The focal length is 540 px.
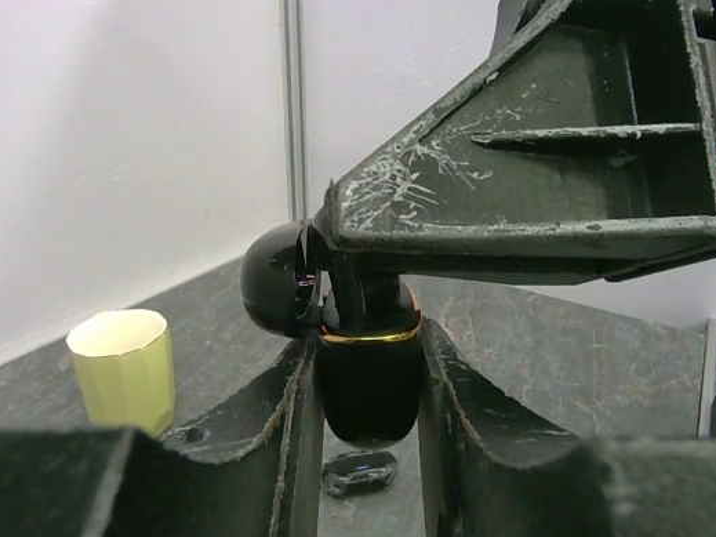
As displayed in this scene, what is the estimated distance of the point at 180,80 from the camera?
0.796m

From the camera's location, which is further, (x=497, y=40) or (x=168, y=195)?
(x=168, y=195)

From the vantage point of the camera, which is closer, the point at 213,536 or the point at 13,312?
the point at 213,536

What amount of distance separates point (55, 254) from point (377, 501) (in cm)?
52.0

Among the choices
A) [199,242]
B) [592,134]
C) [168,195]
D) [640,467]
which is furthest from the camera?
[199,242]

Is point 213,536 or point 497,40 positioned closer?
point 213,536

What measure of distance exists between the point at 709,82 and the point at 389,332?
0.295ft

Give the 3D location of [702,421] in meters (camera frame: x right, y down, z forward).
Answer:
(0.360, 0.160, 0.546)

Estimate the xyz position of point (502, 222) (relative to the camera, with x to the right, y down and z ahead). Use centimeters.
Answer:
(3.0, -0.9, 11.1)

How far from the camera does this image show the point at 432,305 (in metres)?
0.779

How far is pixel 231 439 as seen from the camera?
0.075 m

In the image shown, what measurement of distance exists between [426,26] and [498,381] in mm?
543

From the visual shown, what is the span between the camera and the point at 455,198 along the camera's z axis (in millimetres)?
110

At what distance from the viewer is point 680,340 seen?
2.276ft

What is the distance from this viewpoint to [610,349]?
2.207 feet

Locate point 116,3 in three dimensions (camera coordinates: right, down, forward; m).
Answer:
(-0.306, -0.336, 0.692)

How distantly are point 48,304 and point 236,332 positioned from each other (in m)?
0.244

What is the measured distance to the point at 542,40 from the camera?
0.403ft

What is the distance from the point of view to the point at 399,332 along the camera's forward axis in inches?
4.48

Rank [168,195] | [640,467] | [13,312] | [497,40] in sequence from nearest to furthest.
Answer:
[640,467] < [497,40] < [13,312] < [168,195]

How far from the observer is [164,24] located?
75.4 centimetres

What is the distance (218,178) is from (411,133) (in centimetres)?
83.8

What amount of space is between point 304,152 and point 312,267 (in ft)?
3.089
